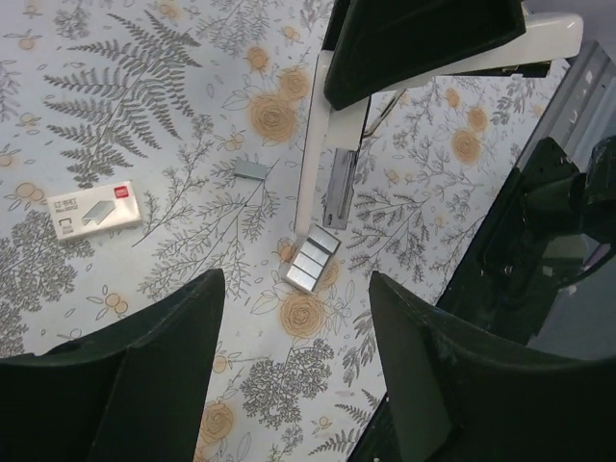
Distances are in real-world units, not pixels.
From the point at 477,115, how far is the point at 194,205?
33.2cm

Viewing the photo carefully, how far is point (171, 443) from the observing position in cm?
8.9

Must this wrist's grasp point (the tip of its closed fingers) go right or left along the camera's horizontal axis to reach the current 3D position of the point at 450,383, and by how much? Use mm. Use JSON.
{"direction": "right", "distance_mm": 29}

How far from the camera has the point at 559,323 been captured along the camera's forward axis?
1.420ft

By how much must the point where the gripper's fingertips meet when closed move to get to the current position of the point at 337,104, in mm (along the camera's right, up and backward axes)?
(18, 78, -25)

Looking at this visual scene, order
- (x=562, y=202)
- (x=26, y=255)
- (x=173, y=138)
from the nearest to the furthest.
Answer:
1. (x=26, y=255)
2. (x=173, y=138)
3. (x=562, y=202)

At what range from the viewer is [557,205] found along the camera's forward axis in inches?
15.04

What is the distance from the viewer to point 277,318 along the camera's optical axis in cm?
31.0

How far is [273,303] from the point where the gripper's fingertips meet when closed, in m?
0.167

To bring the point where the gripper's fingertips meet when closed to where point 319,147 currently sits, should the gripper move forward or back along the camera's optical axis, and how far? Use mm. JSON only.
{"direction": "forward", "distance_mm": 42}

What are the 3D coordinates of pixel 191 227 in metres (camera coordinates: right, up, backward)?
(-0.085, 0.005, -0.294)

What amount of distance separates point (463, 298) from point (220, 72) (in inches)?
12.47

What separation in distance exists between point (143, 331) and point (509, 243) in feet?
1.370

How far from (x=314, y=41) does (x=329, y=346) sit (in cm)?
28.2

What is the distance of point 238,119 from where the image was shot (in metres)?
0.320

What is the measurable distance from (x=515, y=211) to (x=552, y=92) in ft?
0.626

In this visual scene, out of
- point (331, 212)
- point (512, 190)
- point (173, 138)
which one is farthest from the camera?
point (512, 190)

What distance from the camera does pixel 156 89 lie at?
298 mm

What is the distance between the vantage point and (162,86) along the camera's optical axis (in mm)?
300

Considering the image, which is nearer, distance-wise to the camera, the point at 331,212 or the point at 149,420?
the point at 149,420

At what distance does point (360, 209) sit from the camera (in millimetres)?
353

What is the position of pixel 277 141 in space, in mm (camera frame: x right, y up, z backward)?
(-20, 82, -331)

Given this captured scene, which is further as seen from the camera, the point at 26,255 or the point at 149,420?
the point at 26,255

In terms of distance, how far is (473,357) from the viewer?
0.215 ft

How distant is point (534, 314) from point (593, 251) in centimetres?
13.4

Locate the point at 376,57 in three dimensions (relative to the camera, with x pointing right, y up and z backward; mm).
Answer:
(32, 74, -156)

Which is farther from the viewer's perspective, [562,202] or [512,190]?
[512,190]
